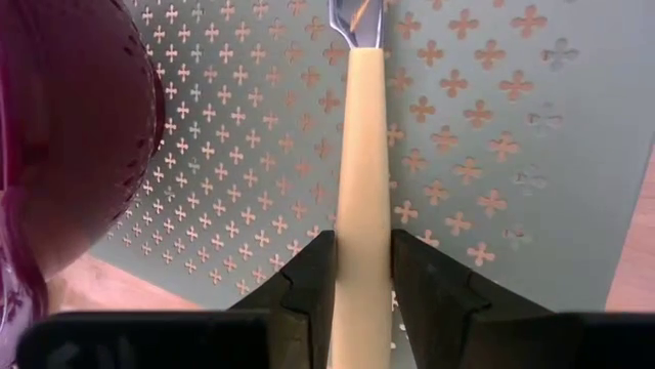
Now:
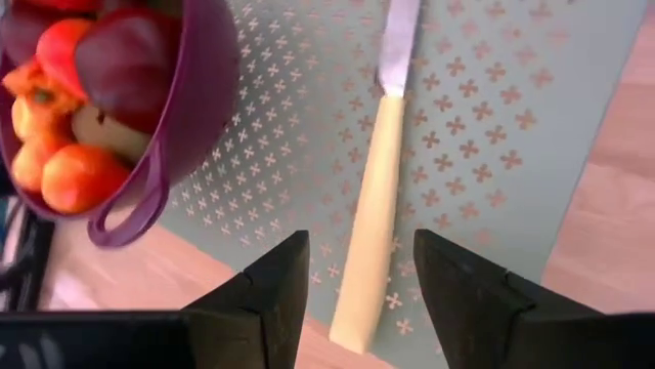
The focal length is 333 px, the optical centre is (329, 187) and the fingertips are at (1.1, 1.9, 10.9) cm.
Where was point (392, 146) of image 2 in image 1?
[373, 119]
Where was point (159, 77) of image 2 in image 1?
out of view
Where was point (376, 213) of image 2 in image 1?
[365, 213]
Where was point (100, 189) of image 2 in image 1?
out of view
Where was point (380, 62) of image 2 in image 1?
[333, 9]
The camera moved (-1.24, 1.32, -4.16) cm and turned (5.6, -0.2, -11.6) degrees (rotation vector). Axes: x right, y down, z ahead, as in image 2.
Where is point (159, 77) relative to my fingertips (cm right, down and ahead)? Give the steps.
Match in image 1: out of view, so can't triangulate
Estimated depth ≈ 11.8 cm
Right of the camera = (x - centre x) × depth / focal length = (159 - 329) × 11.8 / 333 = -6.0 cm
Down from the camera = (y - centre y) × depth / focal length = (77 - 187) × 11.8 / 333 = -3.9 cm
Offset = (right, down, depth) - fingertips = (-6.0, -3.9, 11.8) - (1.1, 1.9, 10.9) = (-7.1, -5.8, 0.9) cm
Would the fingertips close on that exact spot? no
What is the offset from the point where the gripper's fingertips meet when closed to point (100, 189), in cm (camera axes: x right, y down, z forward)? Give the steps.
Match in image 1: out of view, so can't triangulate
Estimated depth ≈ 14.1 cm
Right of the camera = (x - centre x) × depth / focal length = (100 - 329) × 14.1 / 333 = -9.7 cm
Down from the camera = (y - centre y) × depth / focal length = (189 - 187) × 14.1 / 333 = 0.1 cm
Offset = (right, down, depth) - fingertips = (-9.7, 0.1, 14.1) - (1.1, 1.9, 10.9) = (-10.8, -1.8, 3.2) cm
Would the fingertips close on that exact spot? no
